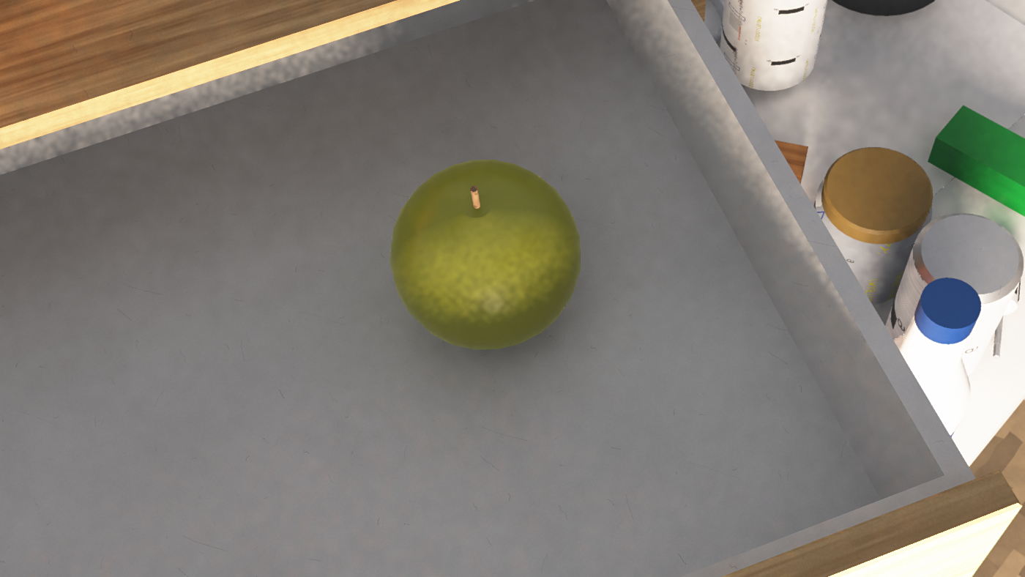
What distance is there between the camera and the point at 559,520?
457 mm

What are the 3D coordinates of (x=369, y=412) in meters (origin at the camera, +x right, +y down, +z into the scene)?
(-0.053, 0.046, 0.485)

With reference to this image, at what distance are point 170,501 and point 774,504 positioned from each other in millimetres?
217

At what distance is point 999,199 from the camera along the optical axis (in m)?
0.95

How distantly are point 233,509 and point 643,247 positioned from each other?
18.5 cm

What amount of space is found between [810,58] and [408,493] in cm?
65.0

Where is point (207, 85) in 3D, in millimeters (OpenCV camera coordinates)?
(-130, -87, 555)

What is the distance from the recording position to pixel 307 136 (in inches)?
21.78

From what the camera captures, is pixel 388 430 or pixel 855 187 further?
pixel 855 187

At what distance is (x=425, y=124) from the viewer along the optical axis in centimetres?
55.1

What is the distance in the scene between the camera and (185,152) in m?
0.55

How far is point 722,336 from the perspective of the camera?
48.9cm

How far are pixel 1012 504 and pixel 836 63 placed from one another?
717mm

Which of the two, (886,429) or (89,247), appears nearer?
(886,429)

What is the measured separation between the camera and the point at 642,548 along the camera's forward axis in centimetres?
45.0

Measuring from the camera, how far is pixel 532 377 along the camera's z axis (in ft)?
1.60

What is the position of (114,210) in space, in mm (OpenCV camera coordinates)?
(-166, -32, 541)

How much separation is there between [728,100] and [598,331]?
0.10 metres

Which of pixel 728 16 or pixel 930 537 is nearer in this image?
pixel 930 537

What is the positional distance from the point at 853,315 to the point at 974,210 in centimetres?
58.9

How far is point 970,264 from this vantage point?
795 millimetres

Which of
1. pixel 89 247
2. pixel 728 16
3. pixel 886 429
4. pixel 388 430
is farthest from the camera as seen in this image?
pixel 728 16

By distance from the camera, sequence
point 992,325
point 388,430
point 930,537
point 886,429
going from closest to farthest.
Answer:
point 930,537 < point 886,429 < point 388,430 < point 992,325
